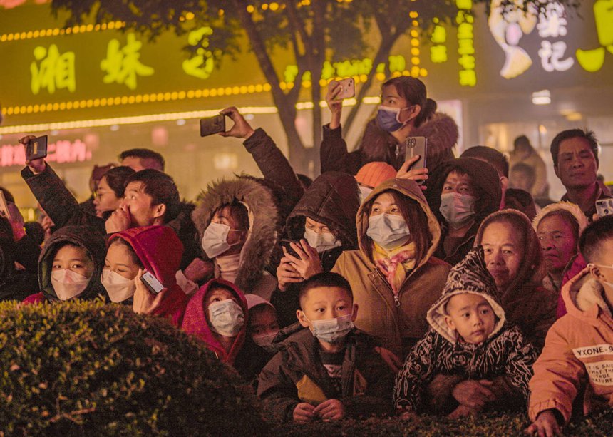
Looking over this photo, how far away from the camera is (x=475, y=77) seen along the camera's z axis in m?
9.22

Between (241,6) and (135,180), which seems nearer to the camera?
(135,180)

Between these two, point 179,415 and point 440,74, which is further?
point 440,74

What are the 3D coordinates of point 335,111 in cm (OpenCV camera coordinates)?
(21, -76, 644)

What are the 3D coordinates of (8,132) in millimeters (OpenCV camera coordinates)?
(-3653, -1056, 11039)

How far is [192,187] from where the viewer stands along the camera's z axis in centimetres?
1027

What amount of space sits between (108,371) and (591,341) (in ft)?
7.92

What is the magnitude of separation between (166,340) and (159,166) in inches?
156

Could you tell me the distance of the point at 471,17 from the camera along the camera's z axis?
891 cm

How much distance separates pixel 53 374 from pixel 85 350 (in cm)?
17

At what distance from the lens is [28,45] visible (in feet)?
35.1

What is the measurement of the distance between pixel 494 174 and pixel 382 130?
38.7 inches

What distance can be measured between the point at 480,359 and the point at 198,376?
5.09 feet

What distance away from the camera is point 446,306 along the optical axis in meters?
4.89

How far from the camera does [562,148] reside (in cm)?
655

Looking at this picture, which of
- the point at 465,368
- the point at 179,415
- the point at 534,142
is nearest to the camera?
the point at 179,415

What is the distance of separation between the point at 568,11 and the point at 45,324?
21.3 ft

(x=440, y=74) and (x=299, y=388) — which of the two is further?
(x=440, y=74)

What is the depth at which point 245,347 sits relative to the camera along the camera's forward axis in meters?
5.65

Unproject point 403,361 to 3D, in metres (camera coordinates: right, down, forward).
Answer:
(0.57, 0.84, 5.29)

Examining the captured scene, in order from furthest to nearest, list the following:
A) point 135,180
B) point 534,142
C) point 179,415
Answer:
point 534,142, point 135,180, point 179,415

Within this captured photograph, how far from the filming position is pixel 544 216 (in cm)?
572

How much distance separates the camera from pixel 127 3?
34.1ft
